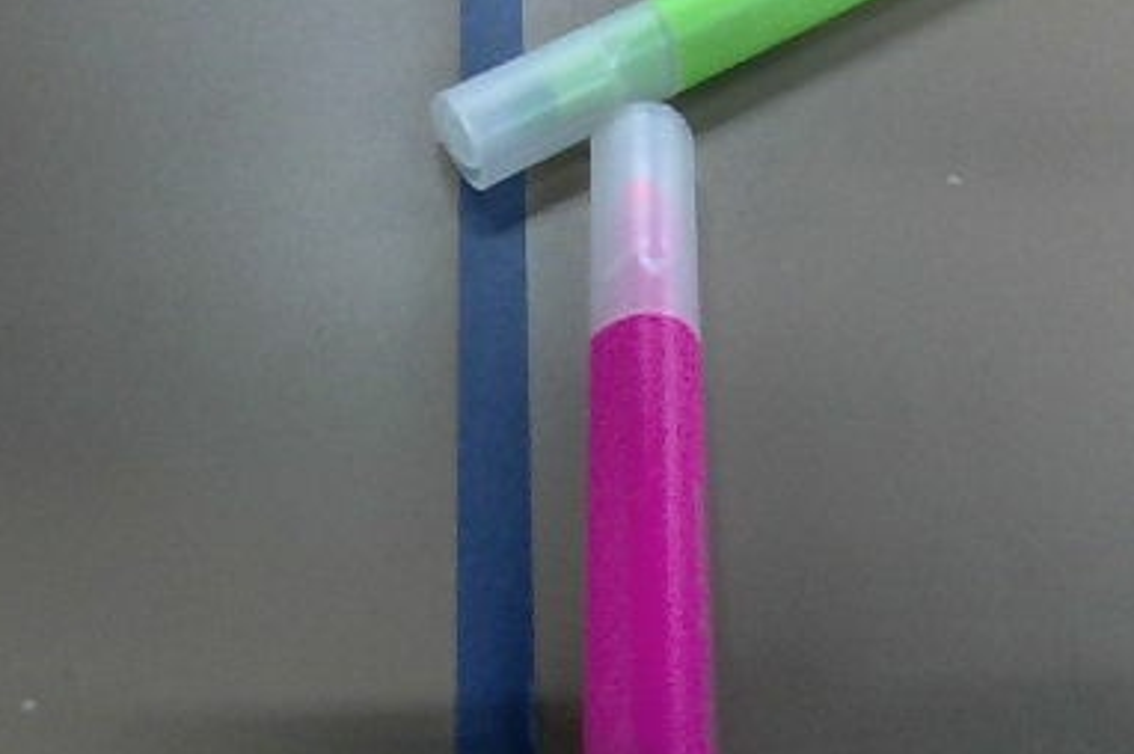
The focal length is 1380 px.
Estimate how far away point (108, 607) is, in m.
0.18
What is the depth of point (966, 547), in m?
0.18
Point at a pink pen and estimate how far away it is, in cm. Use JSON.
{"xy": [651, 630], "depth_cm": 16.4}
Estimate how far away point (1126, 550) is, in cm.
18.5
